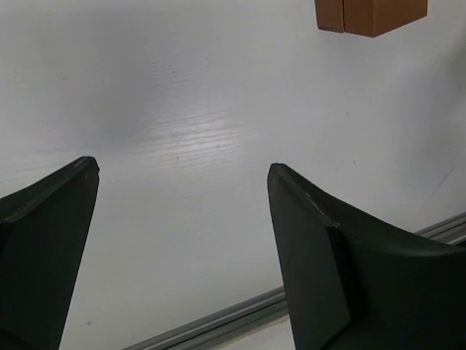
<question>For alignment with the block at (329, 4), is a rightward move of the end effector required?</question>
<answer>Yes.</answer>
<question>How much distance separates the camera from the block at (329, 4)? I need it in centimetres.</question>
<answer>31.7</answer>
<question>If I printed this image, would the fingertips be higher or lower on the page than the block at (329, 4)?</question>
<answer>Lower.</answer>
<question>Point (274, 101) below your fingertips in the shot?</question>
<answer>No.</answer>
